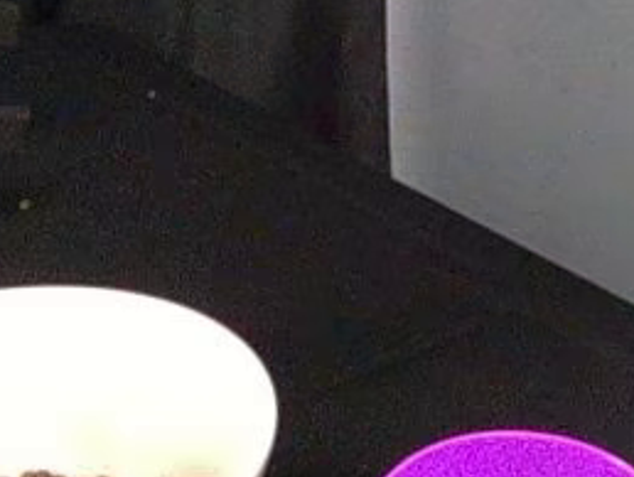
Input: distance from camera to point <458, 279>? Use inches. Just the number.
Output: 19.3
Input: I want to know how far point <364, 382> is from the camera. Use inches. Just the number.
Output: 16.8
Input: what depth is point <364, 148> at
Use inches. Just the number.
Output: 37.0
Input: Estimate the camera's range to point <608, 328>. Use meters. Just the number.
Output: 0.450
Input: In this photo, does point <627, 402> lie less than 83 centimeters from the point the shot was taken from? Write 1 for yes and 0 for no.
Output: 1
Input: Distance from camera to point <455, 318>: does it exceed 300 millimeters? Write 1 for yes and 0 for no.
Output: 1
